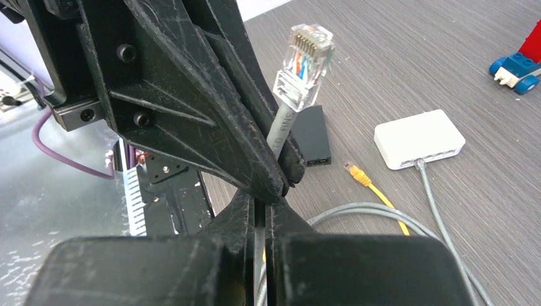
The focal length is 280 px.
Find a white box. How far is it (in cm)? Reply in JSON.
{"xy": [418, 131], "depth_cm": 39.1}
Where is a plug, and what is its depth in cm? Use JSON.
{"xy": [307, 57], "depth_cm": 7.7}
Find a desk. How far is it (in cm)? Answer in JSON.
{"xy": [446, 64], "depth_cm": 47.3}
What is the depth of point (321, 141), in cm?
41.8
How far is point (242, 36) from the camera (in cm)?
10.4
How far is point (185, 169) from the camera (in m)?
0.46
